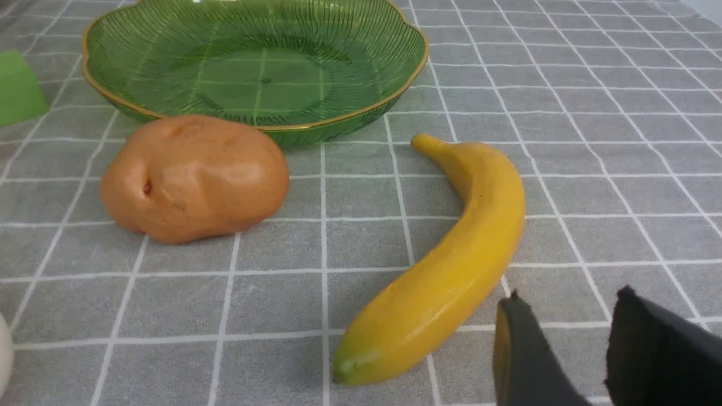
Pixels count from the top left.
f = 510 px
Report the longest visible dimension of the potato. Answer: 94 millimetres
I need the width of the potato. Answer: 64 millimetres
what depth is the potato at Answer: 246 millimetres
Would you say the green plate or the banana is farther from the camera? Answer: the green plate
